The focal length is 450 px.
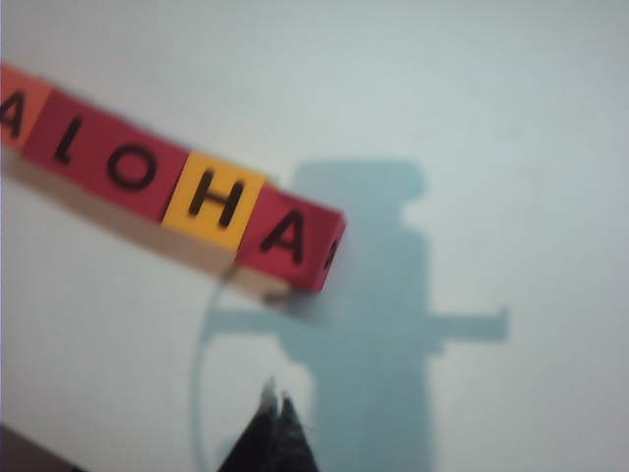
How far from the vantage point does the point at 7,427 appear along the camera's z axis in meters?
0.32

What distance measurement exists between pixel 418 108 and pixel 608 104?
0.12m

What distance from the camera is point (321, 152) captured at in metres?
0.31

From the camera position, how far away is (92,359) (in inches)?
12.36

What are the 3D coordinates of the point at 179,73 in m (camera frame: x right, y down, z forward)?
(-0.103, -0.118, 0.328)

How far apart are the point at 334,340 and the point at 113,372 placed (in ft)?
0.51

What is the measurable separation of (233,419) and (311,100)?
0.734ft

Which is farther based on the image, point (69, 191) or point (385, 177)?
point (69, 191)

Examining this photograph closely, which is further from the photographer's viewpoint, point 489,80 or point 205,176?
point 489,80

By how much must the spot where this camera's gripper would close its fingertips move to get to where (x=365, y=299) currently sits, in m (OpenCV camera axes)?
(0.039, 0.006, 0.201)

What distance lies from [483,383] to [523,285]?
67 mm

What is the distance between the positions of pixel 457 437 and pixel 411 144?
192mm

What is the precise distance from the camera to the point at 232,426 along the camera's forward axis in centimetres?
29.9

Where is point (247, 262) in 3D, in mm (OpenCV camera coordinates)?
(-42, 16, 255)

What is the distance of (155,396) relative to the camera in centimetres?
30.6

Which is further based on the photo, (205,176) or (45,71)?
(45,71)

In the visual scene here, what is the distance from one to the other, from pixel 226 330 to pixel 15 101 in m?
0.20

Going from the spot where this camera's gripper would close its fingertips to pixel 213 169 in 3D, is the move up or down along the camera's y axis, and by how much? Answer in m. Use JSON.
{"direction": "up", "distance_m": 0.075}

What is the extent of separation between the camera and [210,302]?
12.15 inches

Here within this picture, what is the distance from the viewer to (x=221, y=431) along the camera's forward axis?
0.982 feet

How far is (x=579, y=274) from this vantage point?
0.28m

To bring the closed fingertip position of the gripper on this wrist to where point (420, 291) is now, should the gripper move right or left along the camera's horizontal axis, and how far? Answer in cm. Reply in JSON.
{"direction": "right", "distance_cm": 7.5}

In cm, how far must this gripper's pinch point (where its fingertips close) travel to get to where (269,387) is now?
21.4

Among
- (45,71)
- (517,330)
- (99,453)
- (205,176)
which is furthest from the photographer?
(45,71)

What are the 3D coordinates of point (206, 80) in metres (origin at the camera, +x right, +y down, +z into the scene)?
(-0.082, -0.112, 0.325)

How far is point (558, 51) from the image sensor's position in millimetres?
299

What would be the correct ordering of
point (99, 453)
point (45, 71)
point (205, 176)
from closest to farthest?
point (205, 176) < point (99, 453) < point (45, 71)
